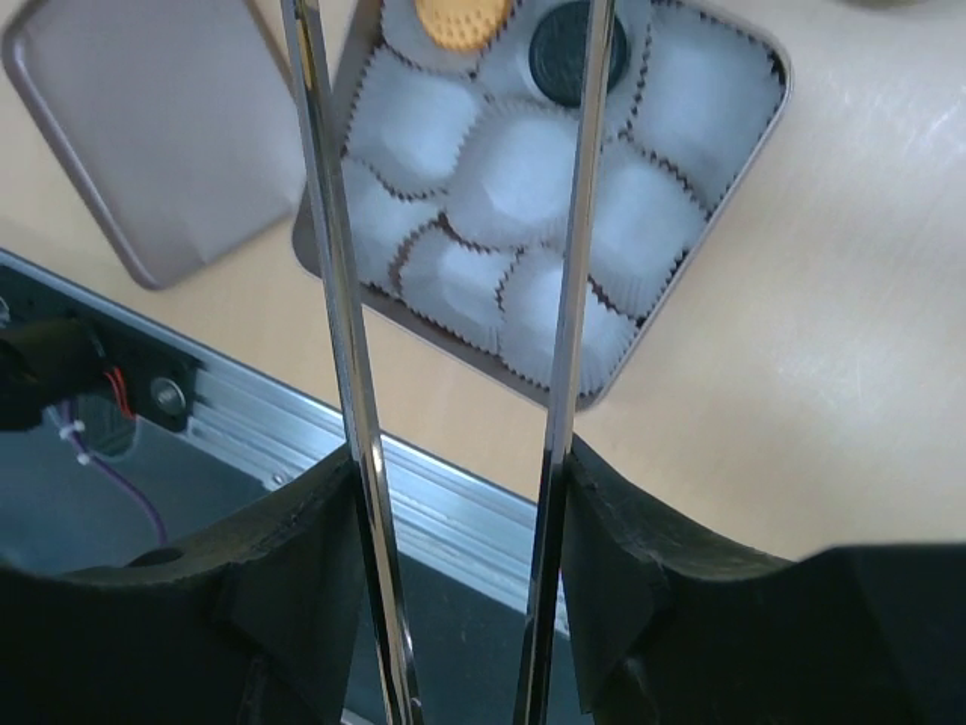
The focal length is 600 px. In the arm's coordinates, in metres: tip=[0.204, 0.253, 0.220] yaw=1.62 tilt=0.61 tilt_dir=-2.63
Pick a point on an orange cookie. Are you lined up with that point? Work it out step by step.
Orange cookie: pixel (458, 23)
Spot straight below the gripper: (585, 288)
Error right in the image ≈ -0.064 m
Error up in the image ≈ 0.131 m
Image right, in the arm's axes = (cos(yaw), sin(yaw)) = (cos(1.62), sin(1.62)) = (-0.049, 0.999)
Image up, in the arm's axes = (-sin(yaw), cos(yaw)) = (-0.999, -0.049)
Move = error right × image right + error up × image up = -0.064 × (-0.049, 0.999) + 0.131 × (-0.999, -0.049) = (-0.128, -0.070) m
Goal = tip + move = (0.204, 0.253) + (-0.128, -0.070) = (0.076, 0.183) m
Length of the move = √((-0.128)² + (-0.070)²) = 0.146 m
Lined up (within 0.02 m)? 0.146 ≥ 0.02, so no
